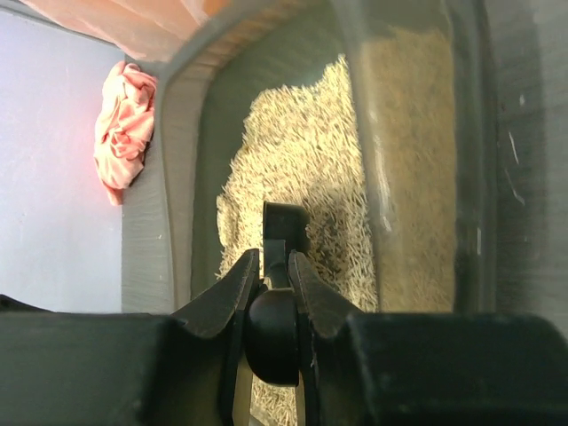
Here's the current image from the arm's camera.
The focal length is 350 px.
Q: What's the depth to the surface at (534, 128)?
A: 6.9 in
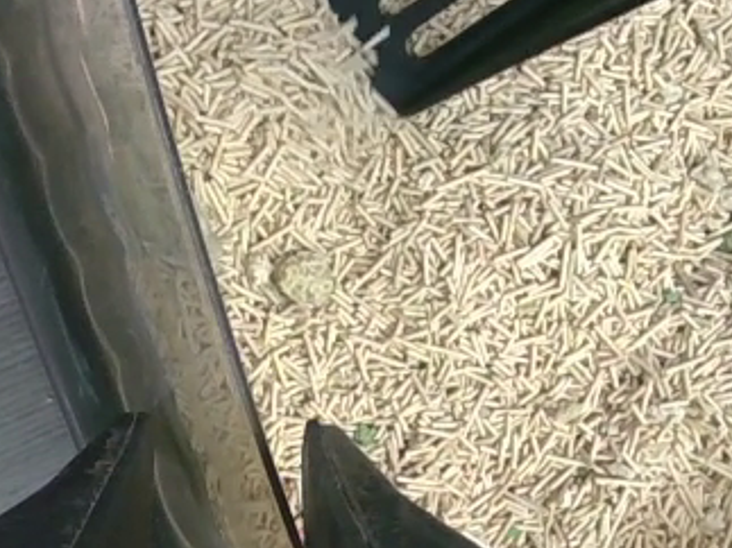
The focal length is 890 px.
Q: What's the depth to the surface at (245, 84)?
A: 8.1 in
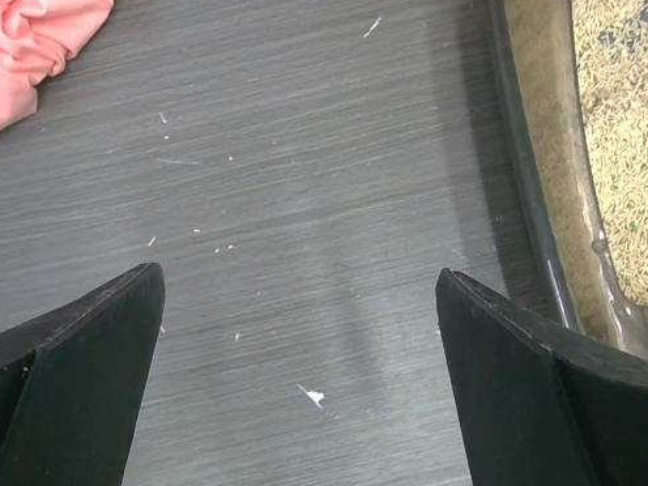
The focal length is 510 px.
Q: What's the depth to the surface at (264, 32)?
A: 16.2 in
